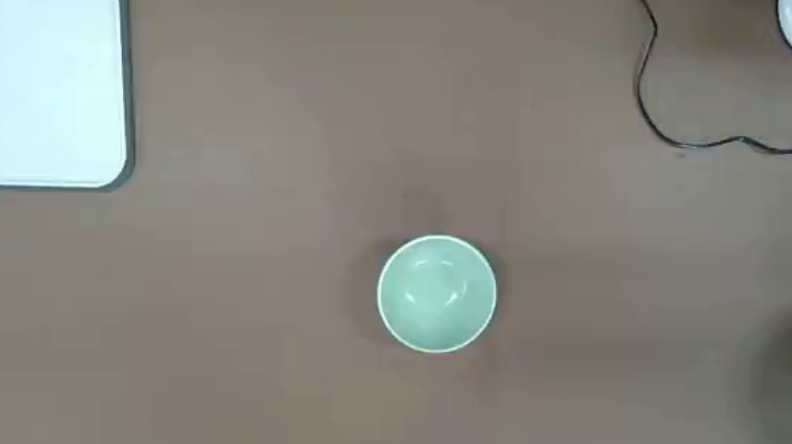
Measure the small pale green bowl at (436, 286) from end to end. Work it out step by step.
Physical span ≈ 12.2 cm
Edge pixels: (377, 293), (496, 293)
Span in the image = 496 - 377 = 119 px
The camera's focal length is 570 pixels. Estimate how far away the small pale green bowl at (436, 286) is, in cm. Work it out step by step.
Depth = focal length · physical span / span in the image = 570 · 12.2 / 119 = 58.4 cm
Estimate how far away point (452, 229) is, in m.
0.62
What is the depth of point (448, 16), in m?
0.58
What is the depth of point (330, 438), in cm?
66.1
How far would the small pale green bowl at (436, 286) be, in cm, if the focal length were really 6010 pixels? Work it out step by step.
Depth = focal length · physical span / span in the image = 6010 · 12.2 / 119 = 616.2 cm
